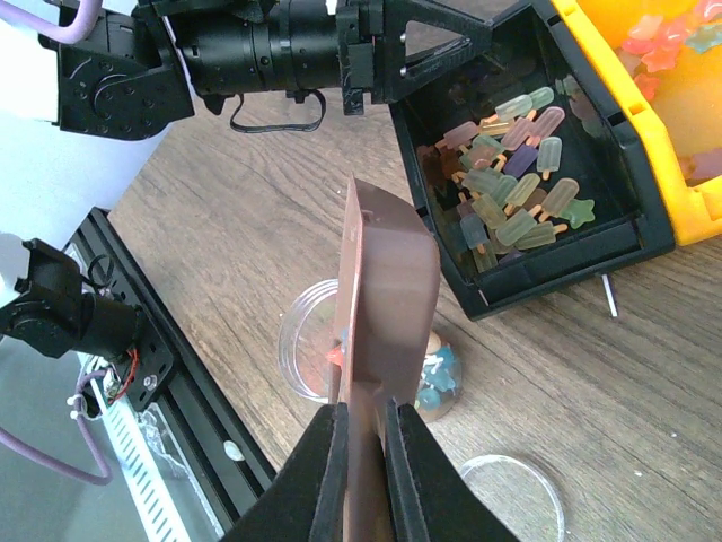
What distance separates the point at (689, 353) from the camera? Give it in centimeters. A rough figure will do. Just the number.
24
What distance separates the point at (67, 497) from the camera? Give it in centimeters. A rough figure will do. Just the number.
47
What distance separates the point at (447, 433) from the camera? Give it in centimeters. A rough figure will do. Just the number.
29
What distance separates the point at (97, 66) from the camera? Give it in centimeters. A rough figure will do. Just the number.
25
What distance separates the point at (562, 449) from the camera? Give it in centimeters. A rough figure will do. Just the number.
25
